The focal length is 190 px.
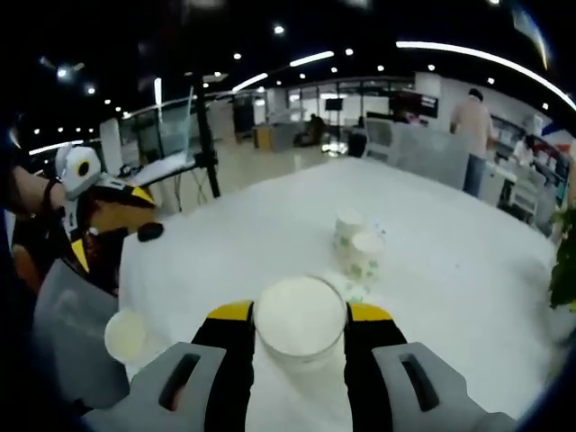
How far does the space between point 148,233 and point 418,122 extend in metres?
3.103

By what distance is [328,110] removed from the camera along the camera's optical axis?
409.0cm

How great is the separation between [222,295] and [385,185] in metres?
0.671

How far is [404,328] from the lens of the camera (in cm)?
21.4

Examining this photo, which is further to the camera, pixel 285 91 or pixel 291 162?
pixel 285 91

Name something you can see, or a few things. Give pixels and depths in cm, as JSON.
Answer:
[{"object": "white table", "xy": [450, 270], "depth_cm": 29.3}, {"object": "white paper cup", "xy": [300, 319], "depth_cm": 9.2}]

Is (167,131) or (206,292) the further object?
(167,131)

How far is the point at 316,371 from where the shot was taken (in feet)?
0.589

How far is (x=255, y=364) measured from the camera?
18.8 centimetres

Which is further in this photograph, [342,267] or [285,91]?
[285,91]

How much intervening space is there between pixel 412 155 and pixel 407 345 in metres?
1.025

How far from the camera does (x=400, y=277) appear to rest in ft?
0.988

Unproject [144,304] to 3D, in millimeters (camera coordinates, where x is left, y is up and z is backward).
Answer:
(288, -161, -247)

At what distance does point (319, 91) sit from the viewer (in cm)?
495.9

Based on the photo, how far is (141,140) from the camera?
385.4 cm

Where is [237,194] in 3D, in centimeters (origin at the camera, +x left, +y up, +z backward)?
(21.5, 8.7, -65.9)

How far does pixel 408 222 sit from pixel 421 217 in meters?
0.068

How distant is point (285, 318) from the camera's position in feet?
0.304
